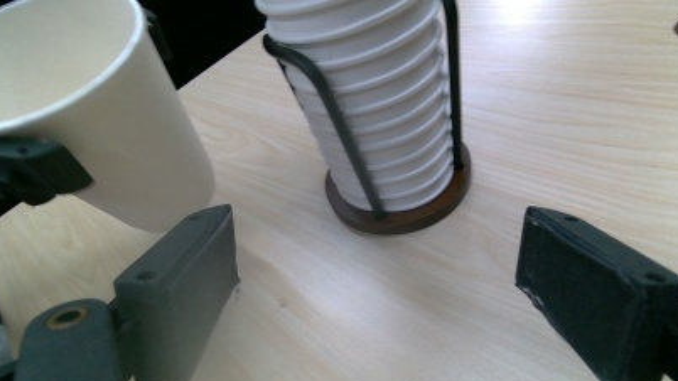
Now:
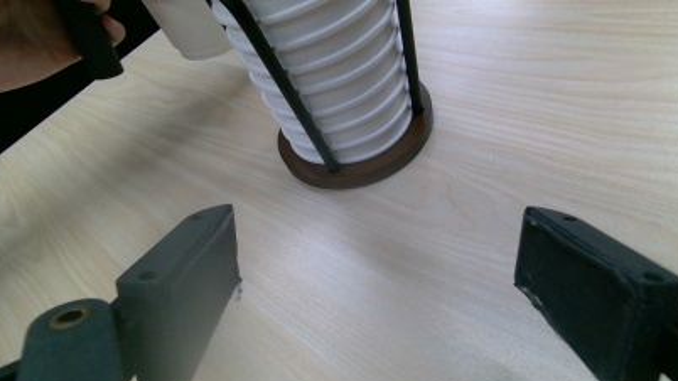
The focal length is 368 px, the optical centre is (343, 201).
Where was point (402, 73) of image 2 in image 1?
[448, 132]
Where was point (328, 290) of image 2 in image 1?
[373, 330]
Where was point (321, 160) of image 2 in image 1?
[369, 208]
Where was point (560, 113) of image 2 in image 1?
[593, 176]
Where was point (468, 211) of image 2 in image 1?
[506, 264]
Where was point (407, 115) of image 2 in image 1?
[449, 170]
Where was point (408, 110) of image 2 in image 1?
[451, 166]
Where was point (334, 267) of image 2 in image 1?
[379, 308]
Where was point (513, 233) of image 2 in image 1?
hidden
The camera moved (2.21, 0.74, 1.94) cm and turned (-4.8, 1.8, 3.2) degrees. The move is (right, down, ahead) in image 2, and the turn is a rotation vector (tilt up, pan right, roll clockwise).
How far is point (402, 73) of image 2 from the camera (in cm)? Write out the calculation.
Match in image 1: (448, 132)
Lens distortion: small
With the camera's turn undone = (448, 132) rotated by (4.8, -1.8, -3.2) degrees = (433, 95)
Shift in x = 433 − 402 = 31 px
Pixels from centre = 433 − 343 = 90 px
Depth = (focal length × move right − pixels from centre × move ahead) ÷ shift = (368 × 2.21 − 90 × 1.94) ÷ 31 = (813.28 − 174.6) ÷ 31 = 638.68 ÷ 31 = 20.6 cm
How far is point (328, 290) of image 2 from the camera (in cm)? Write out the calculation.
Match in image 1: (373, 330)
Lens distortion: small
With the camera's turn undone = (373, 330) rotated by (4.8, -1.8, -3.2) degrees = (367, 295)
Shift in x = 367 − 328 = 39 px
Pixels from centre = 367 − 343 = 24 px
Depth = (focal length × move right − pixels from centre × move ahead) ÷ shift = (368 × 2.21 − 24 × 1.94) ÷ 39 = (813.28 − 46.56) ÷ 39 = 766.72 ÷ 39 = 19.7 cm
